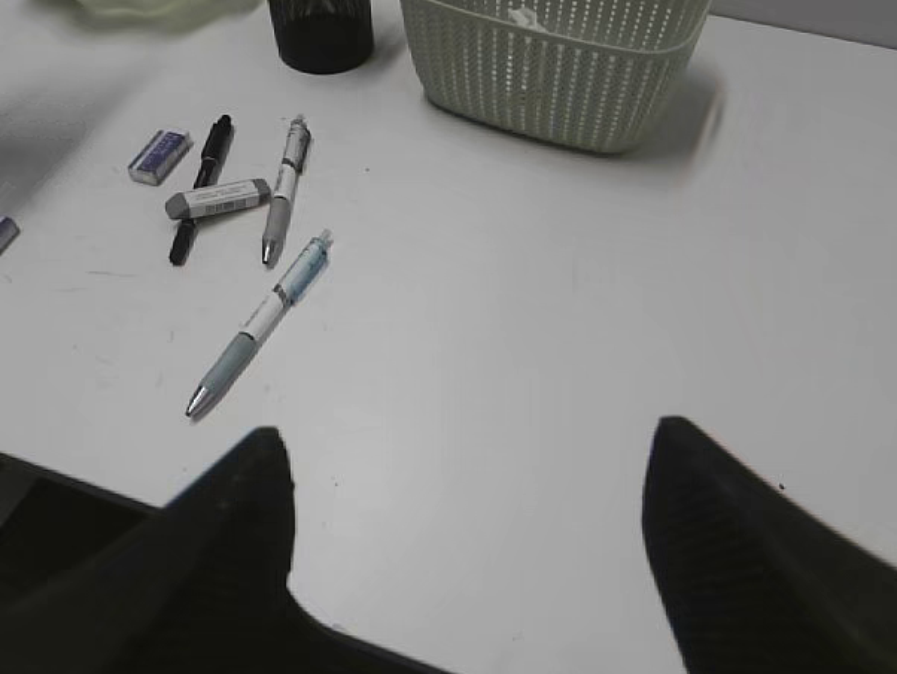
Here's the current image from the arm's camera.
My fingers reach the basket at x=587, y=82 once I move 8.0 centimeters right, 2.2 centimeters up and 38.7 centimeters forward.
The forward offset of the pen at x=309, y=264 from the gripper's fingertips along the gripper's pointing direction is 31.9 centimeters.
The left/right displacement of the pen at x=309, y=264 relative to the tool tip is 9.3 centimeters left.
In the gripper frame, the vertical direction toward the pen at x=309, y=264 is down.
